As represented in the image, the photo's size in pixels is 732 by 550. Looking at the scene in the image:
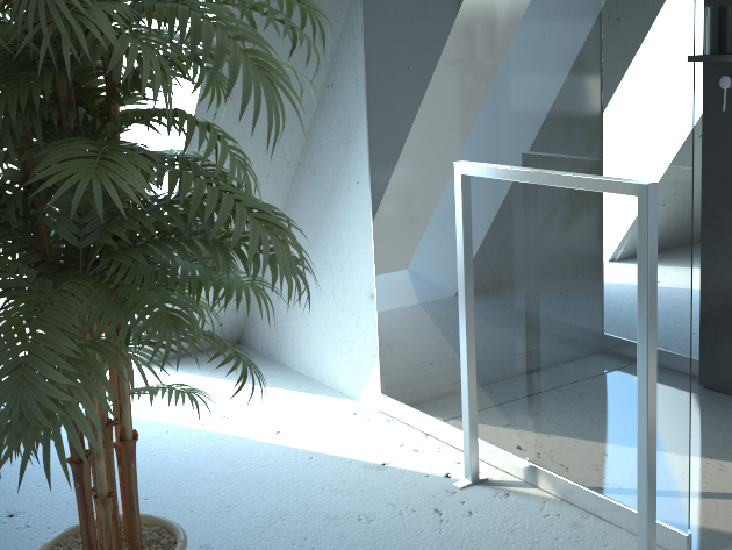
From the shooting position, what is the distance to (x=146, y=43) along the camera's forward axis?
1480 millimetres

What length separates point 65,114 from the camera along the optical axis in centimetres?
175

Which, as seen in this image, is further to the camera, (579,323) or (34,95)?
(579,323)

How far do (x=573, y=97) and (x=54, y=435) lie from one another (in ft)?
4.85

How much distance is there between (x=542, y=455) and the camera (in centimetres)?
270

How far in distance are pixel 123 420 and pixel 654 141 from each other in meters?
1.24

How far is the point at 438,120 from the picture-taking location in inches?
111

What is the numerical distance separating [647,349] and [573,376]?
0.41 metres

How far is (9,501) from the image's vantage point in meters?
2.80

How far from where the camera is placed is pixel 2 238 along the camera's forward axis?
1.72 meters

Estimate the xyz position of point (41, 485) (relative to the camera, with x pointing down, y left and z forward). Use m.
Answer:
(0.59, 0.91, 2.89)

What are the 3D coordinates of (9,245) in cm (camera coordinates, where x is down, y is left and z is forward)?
(-5, 66, 190)

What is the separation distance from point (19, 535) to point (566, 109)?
1.71 metres

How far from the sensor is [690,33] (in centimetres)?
209

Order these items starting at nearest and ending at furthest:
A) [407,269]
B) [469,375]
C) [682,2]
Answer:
[682,2], [469,375], [407,269]

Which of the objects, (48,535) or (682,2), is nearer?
(682,2)

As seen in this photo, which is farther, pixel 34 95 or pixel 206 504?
pixel 206 504

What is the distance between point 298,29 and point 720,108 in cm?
187

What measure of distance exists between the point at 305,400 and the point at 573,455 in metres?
1.13

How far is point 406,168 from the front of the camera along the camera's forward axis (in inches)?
118

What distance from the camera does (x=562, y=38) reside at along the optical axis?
2385 millimetres

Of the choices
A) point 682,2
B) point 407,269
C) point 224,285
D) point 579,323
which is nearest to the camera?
point 224,285

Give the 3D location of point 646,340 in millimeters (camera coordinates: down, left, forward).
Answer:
(135, -582, 2157)
